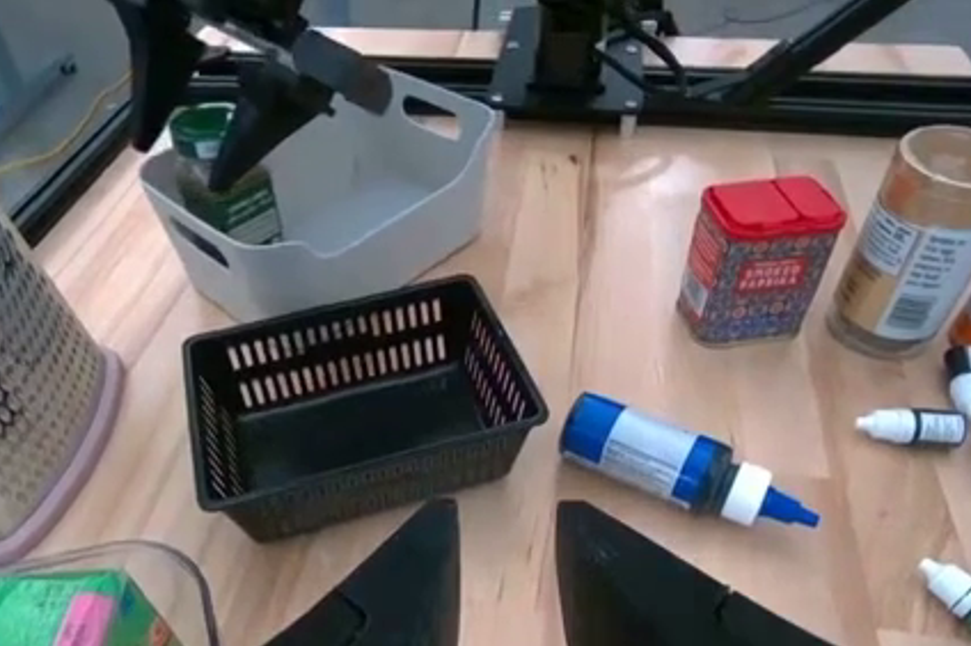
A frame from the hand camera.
how far to the red paprika can from the fingertips
Round it.
33 cm
How far should the end effector advance along its axis to be level with the green-lidded jar? Round it.
37 cm
What lateral offset separates the black basket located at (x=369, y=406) from the gripper's fingertips? Round it.
left: 5 cm
camera image wise should i go up or down to be aiming at the green-lidded jar
up
To get my fingers lined up with the green-lidded jar, which way and how far do I move sideways? Round it.
left: 13 cm
Along the tool's pointing axis, how far past the tip is the black basket? Round it.
29 cm
